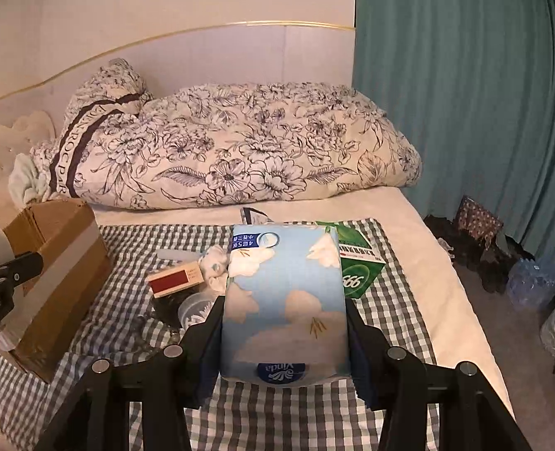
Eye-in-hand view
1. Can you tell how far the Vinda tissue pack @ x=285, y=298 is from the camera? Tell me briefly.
Close to 10.1cm.
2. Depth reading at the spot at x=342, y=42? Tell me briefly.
About 97.3cm.
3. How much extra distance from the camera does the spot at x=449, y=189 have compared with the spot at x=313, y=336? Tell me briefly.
133.1cm behind.
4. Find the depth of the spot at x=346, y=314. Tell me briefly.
Approximately 9.7cm.
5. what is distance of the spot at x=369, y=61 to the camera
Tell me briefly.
It's roughly 104.3cm from the lens.
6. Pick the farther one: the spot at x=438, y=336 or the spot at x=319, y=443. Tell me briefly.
The spot at x=438, y=336 is further away.
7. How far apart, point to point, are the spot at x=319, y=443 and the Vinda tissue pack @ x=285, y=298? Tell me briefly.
22.2cm
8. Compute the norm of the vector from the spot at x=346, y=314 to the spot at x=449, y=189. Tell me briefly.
The distance is about 175.9cm.
